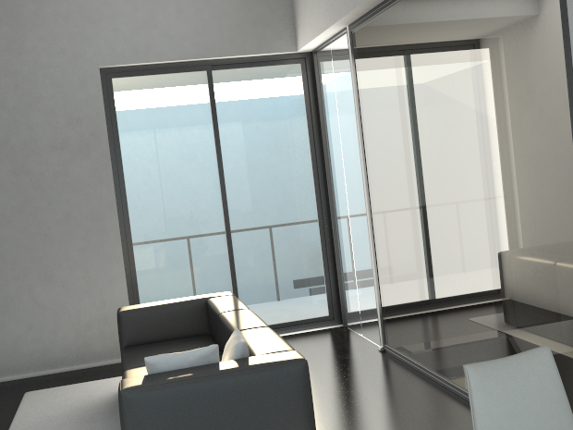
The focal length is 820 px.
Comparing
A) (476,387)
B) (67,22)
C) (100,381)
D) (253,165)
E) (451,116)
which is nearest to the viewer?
(476,387)

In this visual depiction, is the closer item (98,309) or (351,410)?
(351,410)

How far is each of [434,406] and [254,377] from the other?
5.44 ft

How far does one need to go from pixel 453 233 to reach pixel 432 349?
102 cm

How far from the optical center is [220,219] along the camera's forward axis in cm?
787

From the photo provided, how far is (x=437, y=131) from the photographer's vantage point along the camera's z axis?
16.8ft

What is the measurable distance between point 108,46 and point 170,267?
83.0 inches

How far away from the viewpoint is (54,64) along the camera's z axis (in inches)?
292

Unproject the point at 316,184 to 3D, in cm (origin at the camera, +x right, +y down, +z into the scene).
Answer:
(30, -30, 807)

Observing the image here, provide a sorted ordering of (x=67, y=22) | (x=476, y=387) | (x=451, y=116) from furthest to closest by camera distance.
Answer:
(x=67, y=22)
(x=451, y=116)
(x=476, y=387)

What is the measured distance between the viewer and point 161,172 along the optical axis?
7.75 meters

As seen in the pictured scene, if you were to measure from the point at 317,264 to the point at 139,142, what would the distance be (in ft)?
6.83

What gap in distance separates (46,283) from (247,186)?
6.69ft

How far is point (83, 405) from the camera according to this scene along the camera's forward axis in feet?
20.4

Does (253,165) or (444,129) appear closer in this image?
(444,129)

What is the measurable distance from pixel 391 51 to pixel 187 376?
2913 millimetres

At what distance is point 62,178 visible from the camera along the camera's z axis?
747cm

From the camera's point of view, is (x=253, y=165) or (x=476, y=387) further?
(x=253, y=165)

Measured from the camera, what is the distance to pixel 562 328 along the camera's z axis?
12.8 feet

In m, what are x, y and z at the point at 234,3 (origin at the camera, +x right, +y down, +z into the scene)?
(-0.49, -1.99, 7.73)

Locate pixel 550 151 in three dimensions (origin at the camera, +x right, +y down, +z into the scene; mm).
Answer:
(1245, -301, 3818)

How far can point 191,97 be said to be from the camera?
7.78 m

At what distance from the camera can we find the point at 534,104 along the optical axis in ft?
12.8
